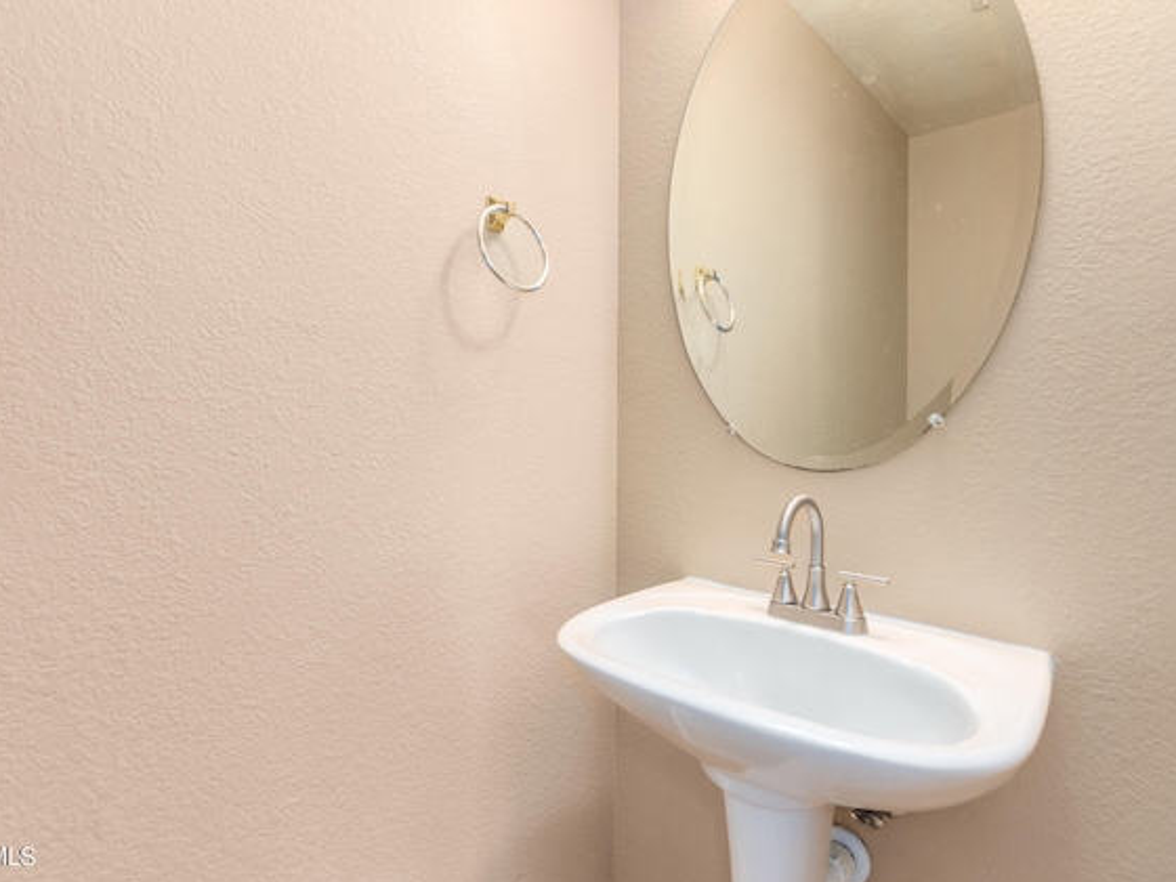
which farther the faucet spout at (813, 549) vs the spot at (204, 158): faucet spout at (813, 549)
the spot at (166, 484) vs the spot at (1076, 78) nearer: spot at (166, 484)
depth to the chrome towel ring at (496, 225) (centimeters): 101.8
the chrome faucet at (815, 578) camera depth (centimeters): 93.7
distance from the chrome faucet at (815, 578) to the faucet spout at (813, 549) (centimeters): 3.8
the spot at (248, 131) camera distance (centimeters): 78.5
